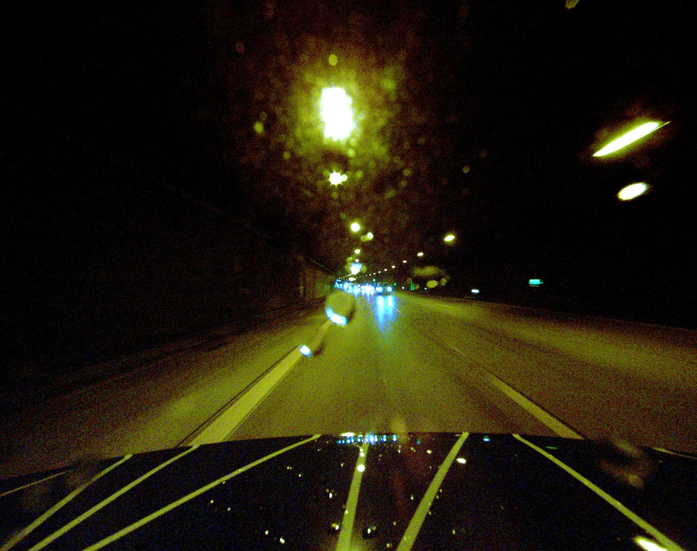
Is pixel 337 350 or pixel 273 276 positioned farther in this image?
pixel 273 276

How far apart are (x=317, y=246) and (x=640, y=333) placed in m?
24.4

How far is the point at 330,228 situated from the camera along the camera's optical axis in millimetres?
21304

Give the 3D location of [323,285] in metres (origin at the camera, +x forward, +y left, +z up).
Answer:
(39.16, 3.25, -1.41)

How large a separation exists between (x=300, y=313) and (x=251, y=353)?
1093 cm

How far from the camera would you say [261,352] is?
773 centimetres

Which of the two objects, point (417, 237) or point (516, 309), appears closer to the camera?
point (516, 309)

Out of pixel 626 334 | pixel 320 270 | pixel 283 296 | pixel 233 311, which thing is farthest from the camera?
pixel 320 270

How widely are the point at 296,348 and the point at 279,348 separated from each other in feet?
1.97

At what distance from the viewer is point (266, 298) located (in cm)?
1548

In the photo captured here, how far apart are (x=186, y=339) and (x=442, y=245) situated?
23412 millimetres

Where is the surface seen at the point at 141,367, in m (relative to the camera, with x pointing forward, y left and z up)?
(6.20, 4.27, -1.91)

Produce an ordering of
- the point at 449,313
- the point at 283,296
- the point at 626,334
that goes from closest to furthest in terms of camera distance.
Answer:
the point at 626,334 → the point at 449,313 → the point at 283,296

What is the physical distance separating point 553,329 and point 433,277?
34.2m

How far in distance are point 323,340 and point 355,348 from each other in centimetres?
164

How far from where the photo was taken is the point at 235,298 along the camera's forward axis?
39.1 ft

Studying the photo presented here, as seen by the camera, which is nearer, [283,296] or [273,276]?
[273,276]

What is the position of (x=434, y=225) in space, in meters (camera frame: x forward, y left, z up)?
(19.53, -5.94, 3.43)

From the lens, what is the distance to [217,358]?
24.0 feet

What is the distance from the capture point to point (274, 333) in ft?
35.7

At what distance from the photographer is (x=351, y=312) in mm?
17829

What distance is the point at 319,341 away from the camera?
889 centimetres

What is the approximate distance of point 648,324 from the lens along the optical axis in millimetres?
9006
